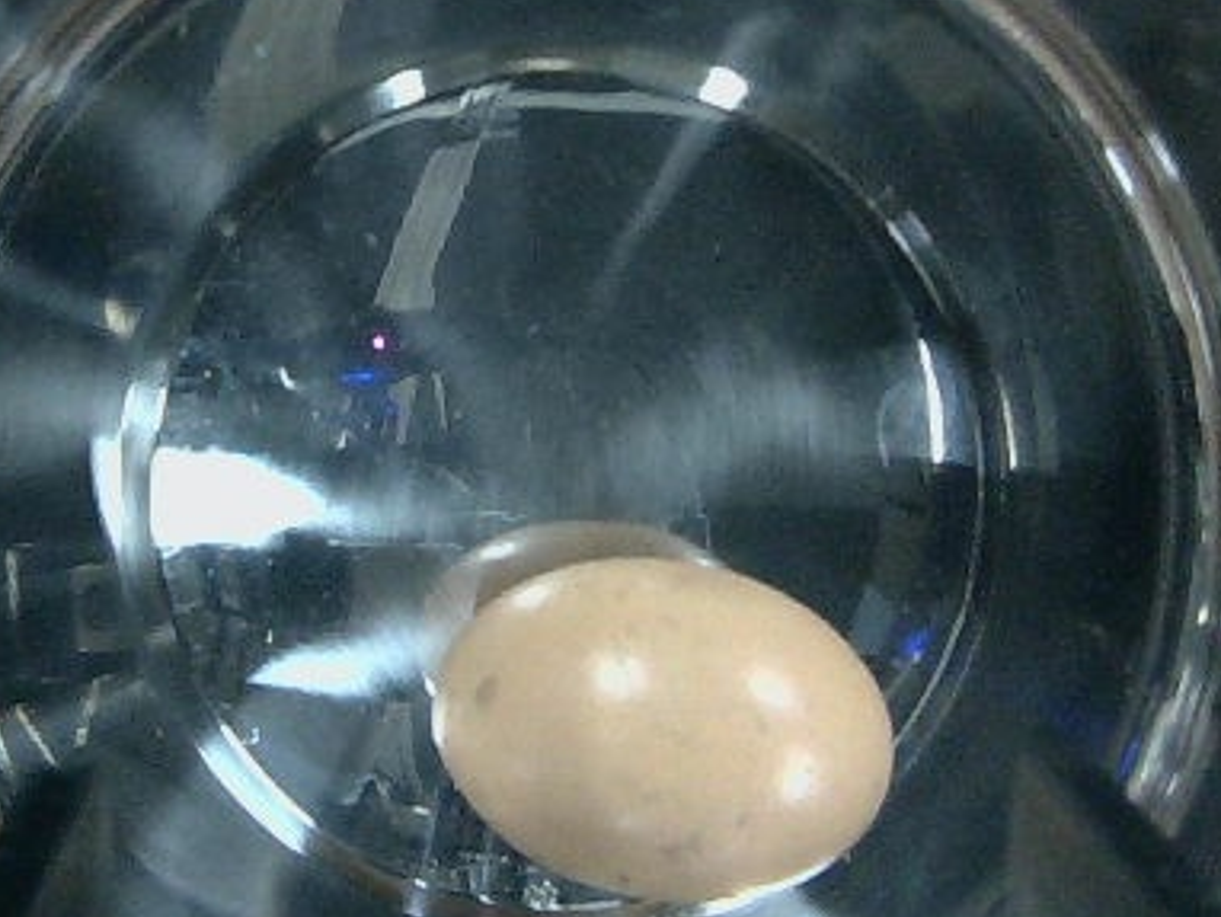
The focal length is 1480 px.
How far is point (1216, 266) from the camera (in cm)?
21.6
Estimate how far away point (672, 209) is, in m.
0.233
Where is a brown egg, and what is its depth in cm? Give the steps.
Location: (663, 726)
Opposite edges: (436, 731), (890, 731)
Size in pixels = 890 − 436 = 454 px
Real size ≈ 6.0 cm
Depth = focal length × real size ÷ size in pixels = 1480 × 6.0 ÷ 454 = 19.6 cm
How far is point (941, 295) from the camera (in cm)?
23.9
